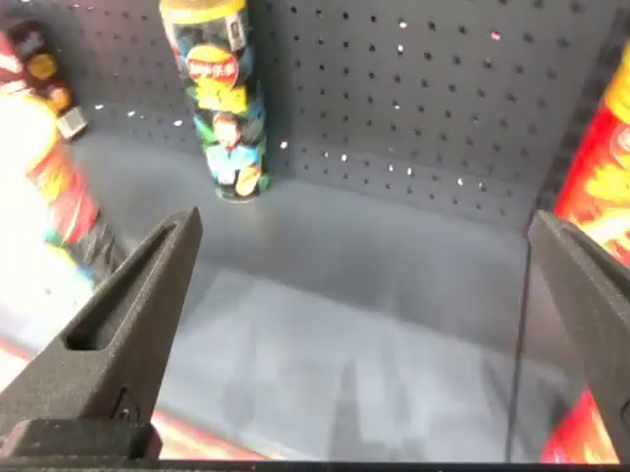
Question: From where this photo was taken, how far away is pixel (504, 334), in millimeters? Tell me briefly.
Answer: 376 millimetres, roughly.

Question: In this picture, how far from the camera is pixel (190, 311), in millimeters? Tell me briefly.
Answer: Roughly 420 millimetres.

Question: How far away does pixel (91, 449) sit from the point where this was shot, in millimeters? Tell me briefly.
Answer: It's roughly 62 millimetres from the lens.

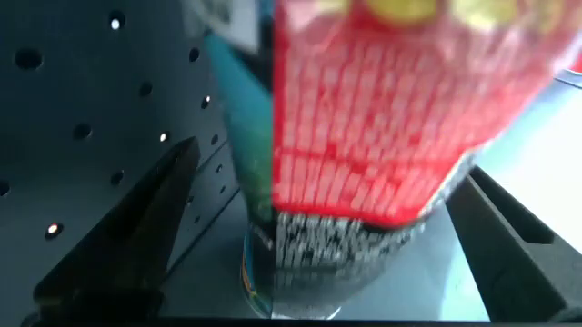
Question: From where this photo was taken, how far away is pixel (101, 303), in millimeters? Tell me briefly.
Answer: 63 millimetres, roughly.

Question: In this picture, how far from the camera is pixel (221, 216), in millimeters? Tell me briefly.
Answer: Roughly 198 millimetres.

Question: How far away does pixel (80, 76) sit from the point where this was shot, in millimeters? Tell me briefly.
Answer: It's roughly 83 millimetres from the lens.

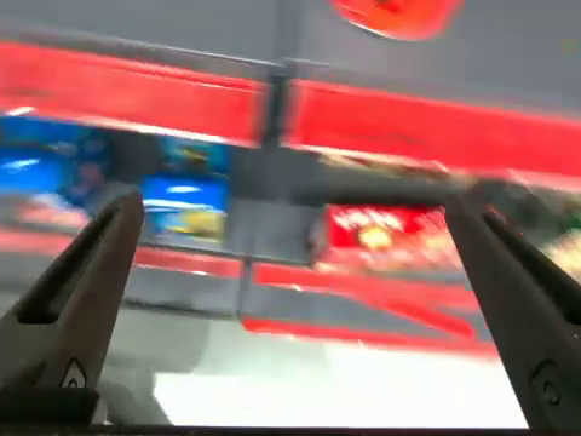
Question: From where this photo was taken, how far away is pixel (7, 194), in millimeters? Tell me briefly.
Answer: 482 millimetres, roughly.

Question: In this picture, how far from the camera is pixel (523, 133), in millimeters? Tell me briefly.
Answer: Roughly 248 millimetres.

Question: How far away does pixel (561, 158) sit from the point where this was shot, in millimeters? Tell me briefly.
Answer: It's roughly 258 millimetres from the lens.

